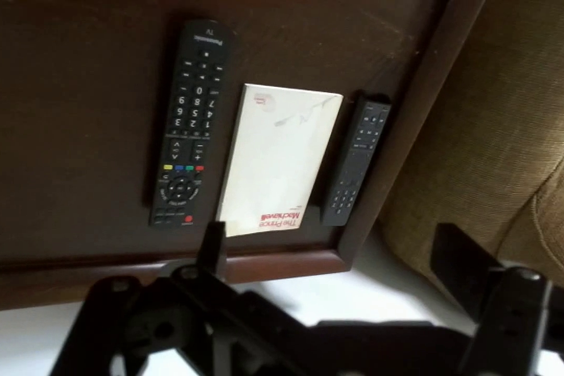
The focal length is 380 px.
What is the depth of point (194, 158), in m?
0.377
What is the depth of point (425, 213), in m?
0.680
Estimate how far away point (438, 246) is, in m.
0.156
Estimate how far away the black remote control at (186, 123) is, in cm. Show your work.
Physical size ≈ 4.3 cm
Edge pixels: (165, 119), (211, 128)
Size in the image = √((211 − 165)² + (128 − 119)²) = 47 px
Depth = focal length × physical size ÷ size in the image = 380 × 4.3 ÷ 47 = 34.8 cm
